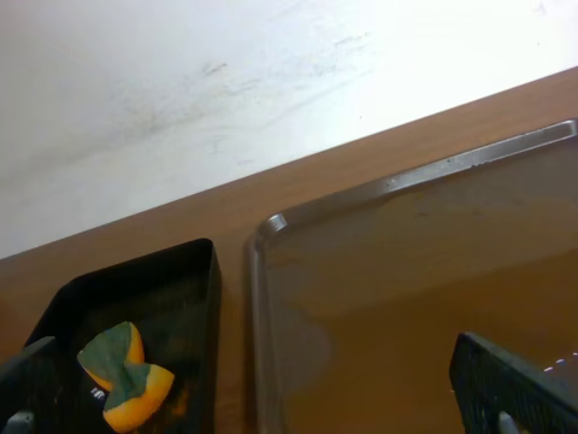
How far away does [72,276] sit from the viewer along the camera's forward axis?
52.1 cm

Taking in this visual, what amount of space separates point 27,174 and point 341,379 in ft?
1.92

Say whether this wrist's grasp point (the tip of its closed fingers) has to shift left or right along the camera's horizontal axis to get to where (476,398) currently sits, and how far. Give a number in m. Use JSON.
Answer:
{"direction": "right", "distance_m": 0.049}

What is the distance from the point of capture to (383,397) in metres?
0.26

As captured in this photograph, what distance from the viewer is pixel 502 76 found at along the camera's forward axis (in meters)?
0.60

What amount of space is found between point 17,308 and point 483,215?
1.868 feet

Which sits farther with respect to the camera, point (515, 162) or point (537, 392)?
point (515, 162)

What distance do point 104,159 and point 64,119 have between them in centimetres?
7.9

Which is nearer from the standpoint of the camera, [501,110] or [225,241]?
[225,241]

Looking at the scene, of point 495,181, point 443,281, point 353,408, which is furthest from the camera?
point 495,181

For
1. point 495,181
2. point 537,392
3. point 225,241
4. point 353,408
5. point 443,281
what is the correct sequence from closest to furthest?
1. point 537,392
2. point 353,408
3. point 443,281
4. point 495,181
5. point 225,241

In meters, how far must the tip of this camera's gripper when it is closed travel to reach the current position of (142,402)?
0.23

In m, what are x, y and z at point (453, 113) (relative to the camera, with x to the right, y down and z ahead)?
(0.239, -0.150, 0.587)

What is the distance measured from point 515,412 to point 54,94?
0.64m

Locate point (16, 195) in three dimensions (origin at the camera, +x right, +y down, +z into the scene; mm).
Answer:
(-449, -35, 609)

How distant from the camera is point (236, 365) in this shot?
310 millimetres

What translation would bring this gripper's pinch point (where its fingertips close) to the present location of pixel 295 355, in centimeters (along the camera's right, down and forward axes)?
(1.3, 7.3, 20.8)

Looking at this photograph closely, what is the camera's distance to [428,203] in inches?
16.50

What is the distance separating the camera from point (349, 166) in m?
0.54

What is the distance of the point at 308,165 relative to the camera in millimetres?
589

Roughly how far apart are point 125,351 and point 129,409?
5.6 centimetres

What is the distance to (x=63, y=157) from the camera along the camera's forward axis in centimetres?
58.6

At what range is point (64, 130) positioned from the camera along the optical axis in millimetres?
568

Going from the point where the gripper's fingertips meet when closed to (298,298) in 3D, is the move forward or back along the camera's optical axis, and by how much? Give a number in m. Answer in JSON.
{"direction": "forward", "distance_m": 0.260}

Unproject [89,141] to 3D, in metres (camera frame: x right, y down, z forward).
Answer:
(-0.307, -0.116, 0.580)

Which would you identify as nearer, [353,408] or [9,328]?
[353,408]

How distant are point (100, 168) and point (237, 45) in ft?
0.94
